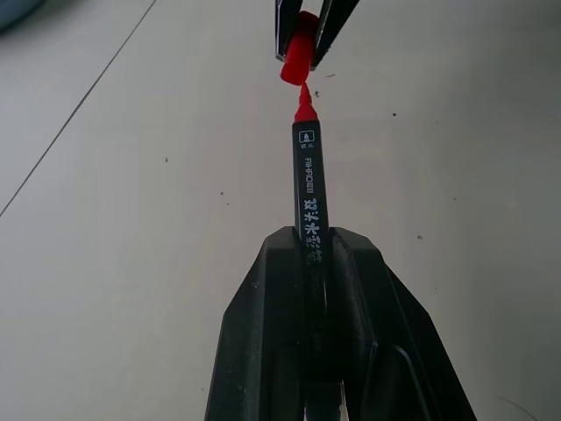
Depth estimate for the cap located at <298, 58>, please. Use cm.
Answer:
The depth is 11.2 centimetres.
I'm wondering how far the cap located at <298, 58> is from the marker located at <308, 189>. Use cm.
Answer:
4.8 centimetres or so.
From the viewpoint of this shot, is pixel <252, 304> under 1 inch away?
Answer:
No
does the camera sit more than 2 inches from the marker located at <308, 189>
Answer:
Yes
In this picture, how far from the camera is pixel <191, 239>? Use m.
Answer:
It's roughly 0.152 metres from the lens.
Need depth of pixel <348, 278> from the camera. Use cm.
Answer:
That's 7.1 centimetres.
